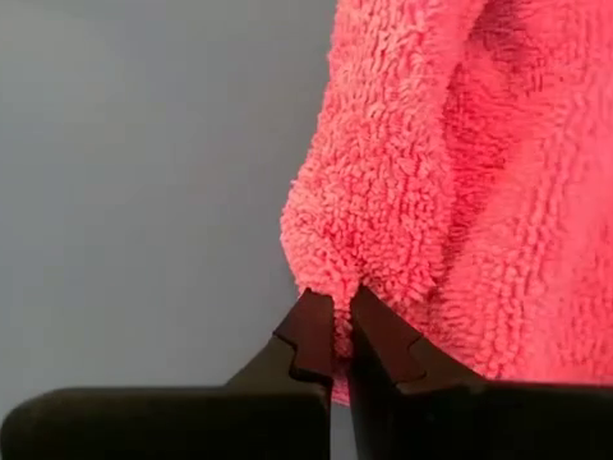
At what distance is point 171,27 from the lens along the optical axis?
20.2 cm

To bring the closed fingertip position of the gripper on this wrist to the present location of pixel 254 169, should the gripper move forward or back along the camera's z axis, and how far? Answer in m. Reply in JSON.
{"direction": "forward", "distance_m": 0.052}

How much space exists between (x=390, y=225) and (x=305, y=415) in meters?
0.078

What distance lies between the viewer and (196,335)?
14.7 centimetres

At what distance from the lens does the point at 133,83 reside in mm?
199

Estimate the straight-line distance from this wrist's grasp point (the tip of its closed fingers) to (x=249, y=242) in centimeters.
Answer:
5.3

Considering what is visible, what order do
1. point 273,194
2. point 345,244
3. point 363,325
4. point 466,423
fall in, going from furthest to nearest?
1. point 273,194
2. point 345,244
3. point 363,325
4. point 466,423

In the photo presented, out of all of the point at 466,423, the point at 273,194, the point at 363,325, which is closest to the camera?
the point at 466,423

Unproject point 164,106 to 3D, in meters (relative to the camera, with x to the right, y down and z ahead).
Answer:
(-0.065, -0.057, 0.187)

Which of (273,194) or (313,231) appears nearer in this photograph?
(313,231)

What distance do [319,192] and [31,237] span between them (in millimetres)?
155

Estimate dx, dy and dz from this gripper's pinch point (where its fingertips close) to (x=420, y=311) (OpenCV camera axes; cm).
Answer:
(2.3, 0.2, 0.0)

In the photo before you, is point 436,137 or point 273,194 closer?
point 436,137

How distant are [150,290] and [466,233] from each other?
11.6cm

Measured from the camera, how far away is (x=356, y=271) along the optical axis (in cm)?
10.4

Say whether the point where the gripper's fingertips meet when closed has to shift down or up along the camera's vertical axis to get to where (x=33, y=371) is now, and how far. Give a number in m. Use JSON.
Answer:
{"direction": "down", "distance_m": 0.039}

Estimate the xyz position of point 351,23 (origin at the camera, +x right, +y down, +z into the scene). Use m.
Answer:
(0.013, -0.059, 0.118)

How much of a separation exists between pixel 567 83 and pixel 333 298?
9.9 centimetres

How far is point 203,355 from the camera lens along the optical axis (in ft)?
0.473

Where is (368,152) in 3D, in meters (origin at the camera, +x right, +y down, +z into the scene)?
(0.016, -0.020, 0.109)

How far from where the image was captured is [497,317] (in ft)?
0.351

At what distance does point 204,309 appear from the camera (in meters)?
0.150

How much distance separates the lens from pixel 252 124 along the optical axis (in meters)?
0.168

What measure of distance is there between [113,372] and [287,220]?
3.85 inches

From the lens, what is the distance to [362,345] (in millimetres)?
75

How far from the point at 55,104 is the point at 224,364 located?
170 mm

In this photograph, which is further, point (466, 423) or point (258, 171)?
point (258, 171)
